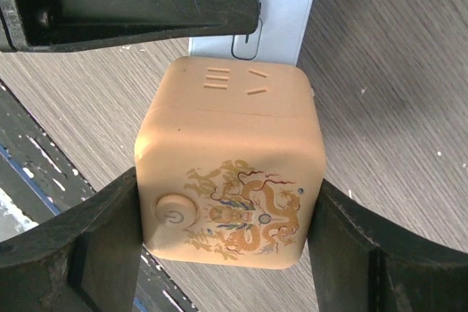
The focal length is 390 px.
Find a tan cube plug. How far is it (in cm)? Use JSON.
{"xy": [229, 152], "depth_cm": 10.9}
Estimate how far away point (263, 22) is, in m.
0.15
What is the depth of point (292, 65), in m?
0.15
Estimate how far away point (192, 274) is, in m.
0.30
